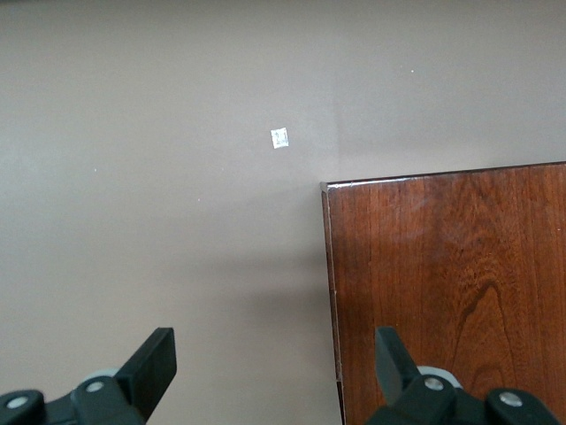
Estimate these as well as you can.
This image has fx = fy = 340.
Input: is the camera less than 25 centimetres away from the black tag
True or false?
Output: Not in the image
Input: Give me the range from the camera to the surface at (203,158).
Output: 55.5 centimetres
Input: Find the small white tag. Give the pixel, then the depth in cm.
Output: (280,137), 54.5 centimetres
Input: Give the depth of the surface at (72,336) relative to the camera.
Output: 59.7 centimetres
